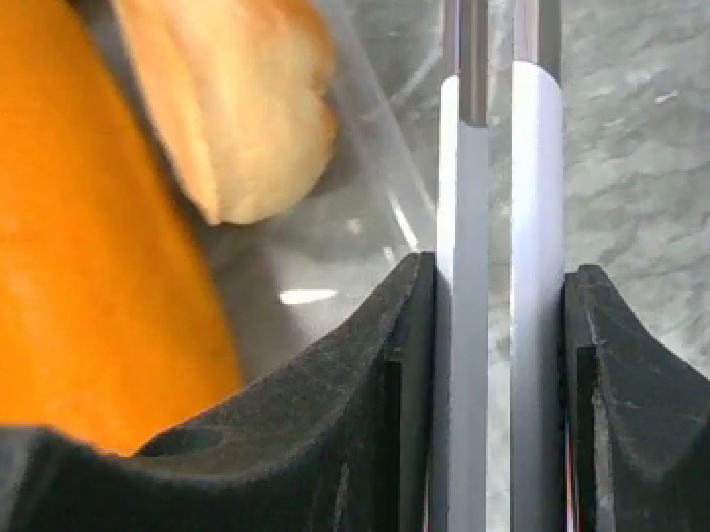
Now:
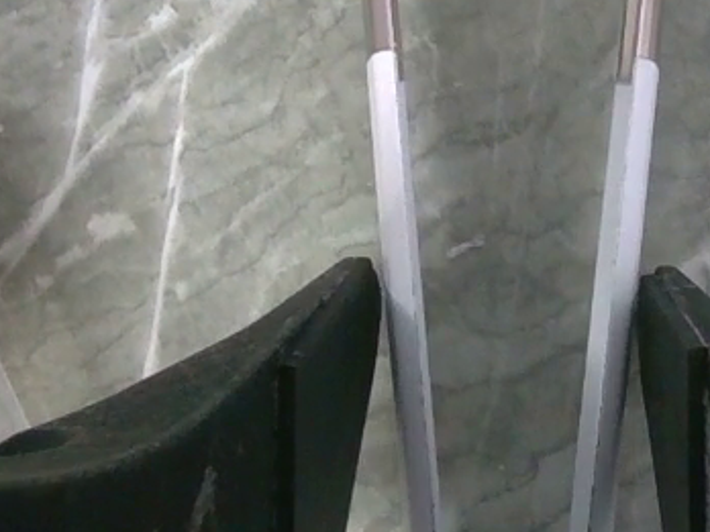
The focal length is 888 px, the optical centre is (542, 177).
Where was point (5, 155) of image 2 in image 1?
[396, 47]
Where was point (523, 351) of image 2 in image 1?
[699, 155]
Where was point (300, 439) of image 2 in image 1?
on the gripper
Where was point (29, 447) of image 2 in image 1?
on the gripper
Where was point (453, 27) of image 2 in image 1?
out of view
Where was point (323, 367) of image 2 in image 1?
on the gripper
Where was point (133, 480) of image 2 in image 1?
on the gripper
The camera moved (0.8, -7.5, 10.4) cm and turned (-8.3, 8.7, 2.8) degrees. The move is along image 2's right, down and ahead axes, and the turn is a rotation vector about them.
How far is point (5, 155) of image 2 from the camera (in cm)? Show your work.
Match in image 1: (396, 47)
Lens distortion: small
With the camera's turn undone = (396, 47) rotated by (8.3, -8.7, -2.8) degrees = (235, -85)
Disparity in y = -85 - 155 = -240 px
Pixels from centre = -85 - 177 = -262 px
Depth = (focal length * move down - pixels from centre * move ahead) / disparity = (888 * (-7.5) - (-262) * 10.4) / (-240) = (-6660 - (-2724.8)) / (-240) = -3935.2 / (-240) = 16.4 cm
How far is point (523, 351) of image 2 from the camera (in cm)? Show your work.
Match in image 1: (699, 155)
Lens distortion: small
With the camera's turn undone = (699, 155) rotated by (8.3, -8.7, -2.8) degrees = (559, 22)
Disparity in y = 22 - 351 = -329 px
Pixels from centre = 22 - 177 = -155 px
Depth = (focal length * move down - pixels from centre * move ahead) / disparity = (888 * (-7.5) - (-155) * 10.4) / (-329) = (-6660 - (-1612)) / (-329) = -5048 / (-329) = 15.3 cm
